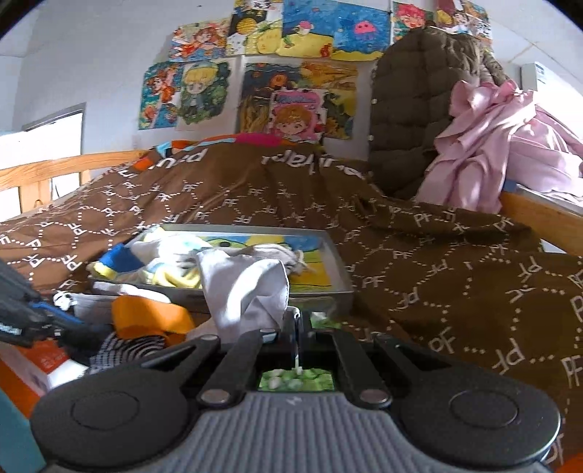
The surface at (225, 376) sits 6.3 cm from the camera.
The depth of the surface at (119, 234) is 46.6 cm.
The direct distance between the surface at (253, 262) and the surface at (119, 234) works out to 44.2 cm.
